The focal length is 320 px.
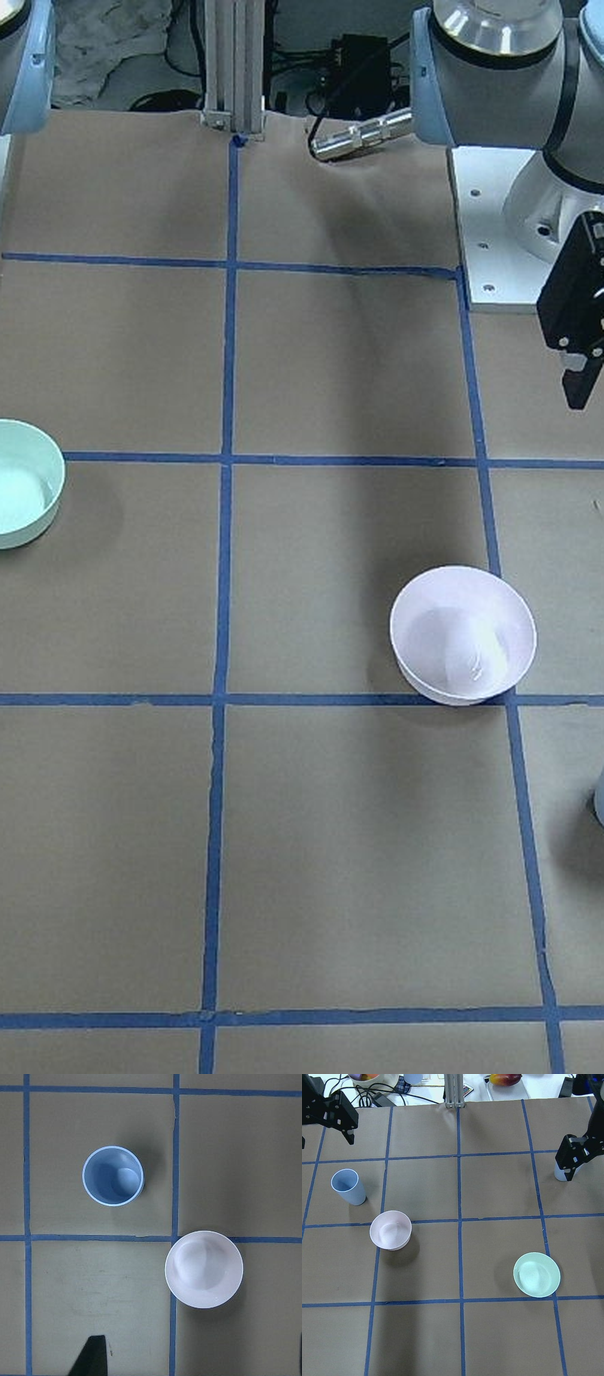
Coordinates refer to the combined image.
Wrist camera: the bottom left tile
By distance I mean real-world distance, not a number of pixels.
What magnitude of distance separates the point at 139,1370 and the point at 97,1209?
28.1 cm

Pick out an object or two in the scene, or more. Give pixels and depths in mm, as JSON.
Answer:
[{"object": "pale pink bowl", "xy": [203, 1270], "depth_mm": 522}]

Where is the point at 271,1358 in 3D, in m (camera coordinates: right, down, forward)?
(0.204, 0.226, 0.524)

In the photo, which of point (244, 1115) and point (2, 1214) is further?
point (2, 1214)

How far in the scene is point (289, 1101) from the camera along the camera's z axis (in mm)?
499

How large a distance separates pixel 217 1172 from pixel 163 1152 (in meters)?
0.094

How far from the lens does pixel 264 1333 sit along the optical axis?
0.522m

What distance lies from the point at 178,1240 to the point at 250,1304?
0.559ft

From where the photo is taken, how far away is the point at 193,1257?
521 mm

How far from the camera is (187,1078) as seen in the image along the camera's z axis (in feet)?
1.667

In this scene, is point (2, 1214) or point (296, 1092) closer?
point (296, 1092)

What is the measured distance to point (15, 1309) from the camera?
547 mm

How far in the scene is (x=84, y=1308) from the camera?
0.540 m

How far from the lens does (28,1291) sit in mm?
544

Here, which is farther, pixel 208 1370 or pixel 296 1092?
pixel 208 1370

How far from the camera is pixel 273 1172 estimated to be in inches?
19.98

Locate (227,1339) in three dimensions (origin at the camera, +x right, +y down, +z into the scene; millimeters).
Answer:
(129, 193, 527)

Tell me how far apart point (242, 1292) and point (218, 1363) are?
5.06 inches
